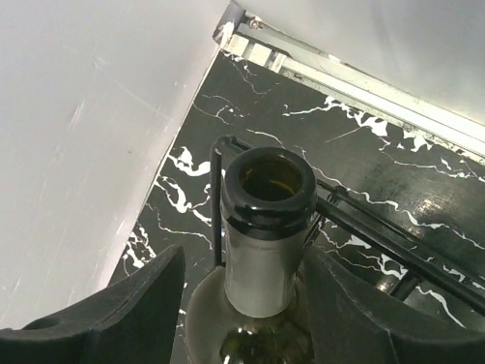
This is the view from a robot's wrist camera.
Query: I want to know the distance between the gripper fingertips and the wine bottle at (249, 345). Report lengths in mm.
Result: 44mm.
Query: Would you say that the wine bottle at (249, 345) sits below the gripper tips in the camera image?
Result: Yes.
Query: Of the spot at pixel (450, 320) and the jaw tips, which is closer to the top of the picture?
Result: The jaw tips.
